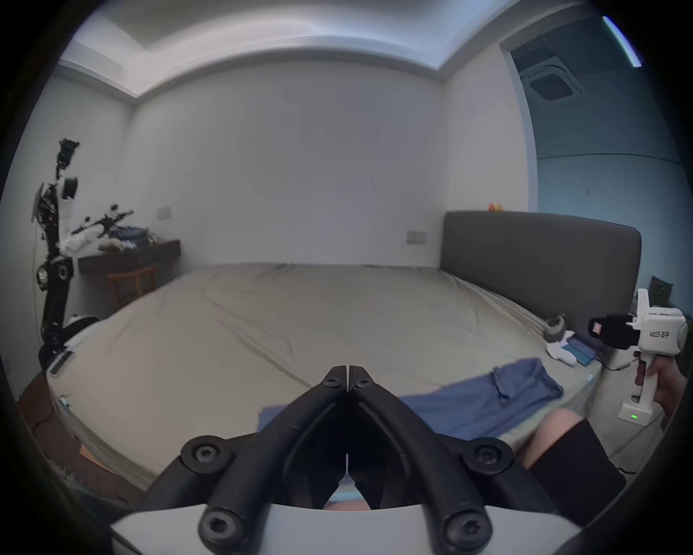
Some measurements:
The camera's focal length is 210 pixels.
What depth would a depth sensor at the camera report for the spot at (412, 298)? The spot at (412, 298) appears at a camera distance of 941 millimeters.
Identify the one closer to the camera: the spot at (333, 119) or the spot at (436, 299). Of the two, the spot at (333, 119) and the spot at (436, 299), the one nearest the camera is the spot at (436, 299).
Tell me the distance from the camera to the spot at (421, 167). The camera is separated from the spot at (421, 167) by 1461 millimeters.
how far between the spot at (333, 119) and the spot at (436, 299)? distance from the spot at (333, 119) to the spot at (436, 299) is roughly 1469 millimeters
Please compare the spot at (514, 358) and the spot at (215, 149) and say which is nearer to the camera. Of the spot at (215, 149) and the spot at (514, 358), the one nearer the lens is the spot at (514, 358).
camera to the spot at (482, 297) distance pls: The spot at (482, 297) sits 961 millimeters from the camera.
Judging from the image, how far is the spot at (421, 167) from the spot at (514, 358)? The real-world distance between the spot at (421, 167) and the spot at (514, 358) is approximately 1529 millimeters.
